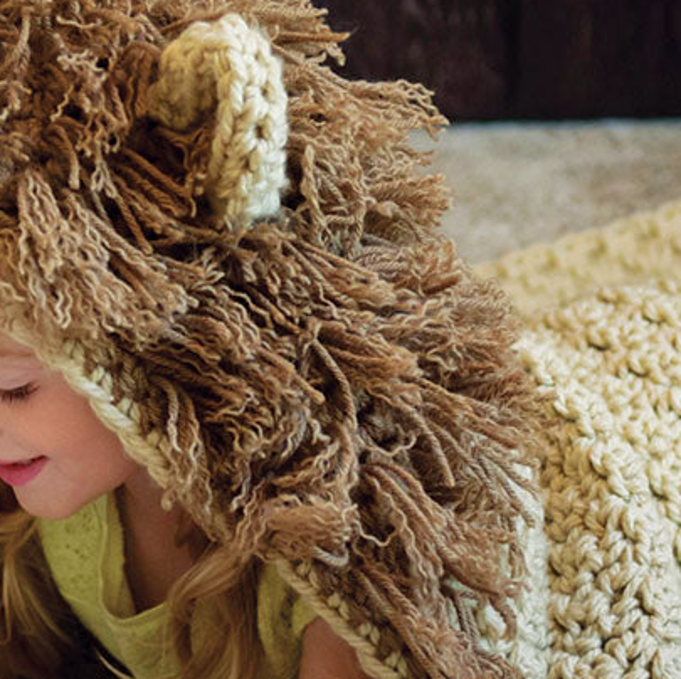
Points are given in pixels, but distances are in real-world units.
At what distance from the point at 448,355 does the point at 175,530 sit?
24 cm

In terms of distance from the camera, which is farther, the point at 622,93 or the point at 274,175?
the point at 622,93

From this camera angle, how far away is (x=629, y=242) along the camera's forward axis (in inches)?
63.3

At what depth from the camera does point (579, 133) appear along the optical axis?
2.02m

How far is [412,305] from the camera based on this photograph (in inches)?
35.0

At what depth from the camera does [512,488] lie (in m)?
0.95

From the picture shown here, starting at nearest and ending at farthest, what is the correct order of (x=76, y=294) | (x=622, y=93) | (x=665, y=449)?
1. (x=76, y=294)
2. (x=665, y=449)
3. (x=622, y=93)

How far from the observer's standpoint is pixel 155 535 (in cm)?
109

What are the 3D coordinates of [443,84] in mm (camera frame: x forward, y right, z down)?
(2036, 107, -265)

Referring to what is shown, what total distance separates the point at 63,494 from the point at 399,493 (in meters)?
0.19

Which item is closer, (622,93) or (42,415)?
(42,415)

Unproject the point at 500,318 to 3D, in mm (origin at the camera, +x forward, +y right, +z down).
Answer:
(931, 76, -10)

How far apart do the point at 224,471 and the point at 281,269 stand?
94 millimetres

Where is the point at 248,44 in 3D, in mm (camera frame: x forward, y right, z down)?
(817, -38, -122)

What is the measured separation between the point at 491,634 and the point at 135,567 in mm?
258

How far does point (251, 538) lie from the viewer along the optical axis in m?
0.86

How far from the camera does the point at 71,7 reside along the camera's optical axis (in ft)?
2.86

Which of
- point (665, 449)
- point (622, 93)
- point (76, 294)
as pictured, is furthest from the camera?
point (622, 93)

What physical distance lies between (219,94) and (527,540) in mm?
288

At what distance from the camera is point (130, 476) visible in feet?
3.44

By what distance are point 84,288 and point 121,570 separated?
31cm

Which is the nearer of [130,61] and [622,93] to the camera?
[130,61]

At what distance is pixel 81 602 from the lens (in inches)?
44.2
